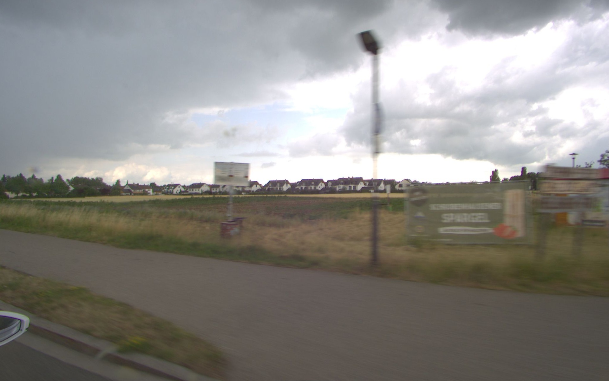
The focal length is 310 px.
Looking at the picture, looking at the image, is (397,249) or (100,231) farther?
(100,231)

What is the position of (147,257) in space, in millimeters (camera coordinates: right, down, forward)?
(-3835, 1447, 7604)

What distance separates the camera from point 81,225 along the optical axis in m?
12.9

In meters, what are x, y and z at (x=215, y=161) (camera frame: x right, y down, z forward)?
(-2.86, -1.07, 9.95)

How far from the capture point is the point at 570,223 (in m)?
12.7

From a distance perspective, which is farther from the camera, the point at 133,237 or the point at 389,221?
the point at 389,221

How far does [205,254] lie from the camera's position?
25.8 ft

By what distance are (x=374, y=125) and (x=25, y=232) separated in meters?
15.4

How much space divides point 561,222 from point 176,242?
14.9 metres

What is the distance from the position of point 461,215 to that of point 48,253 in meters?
11.6

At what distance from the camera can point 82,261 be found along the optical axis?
7.08 m

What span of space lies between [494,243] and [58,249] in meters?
12.7

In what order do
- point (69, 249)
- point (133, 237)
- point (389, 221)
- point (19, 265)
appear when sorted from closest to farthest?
point (19, 265)
point (69, 249)
point (133, 237)
point (389, 221)

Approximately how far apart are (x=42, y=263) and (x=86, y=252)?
162cm

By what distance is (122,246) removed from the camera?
9.49 m

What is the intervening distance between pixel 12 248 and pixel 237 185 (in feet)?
21.8

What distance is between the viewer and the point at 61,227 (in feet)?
45.0

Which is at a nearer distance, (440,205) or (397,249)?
(397,249)

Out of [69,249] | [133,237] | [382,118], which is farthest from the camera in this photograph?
[133,237]

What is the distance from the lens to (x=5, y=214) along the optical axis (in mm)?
17770

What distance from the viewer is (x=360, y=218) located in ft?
63.8

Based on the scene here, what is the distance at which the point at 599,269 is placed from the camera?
527 centimetres

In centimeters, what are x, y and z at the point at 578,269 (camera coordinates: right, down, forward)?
(467, 120, 532)
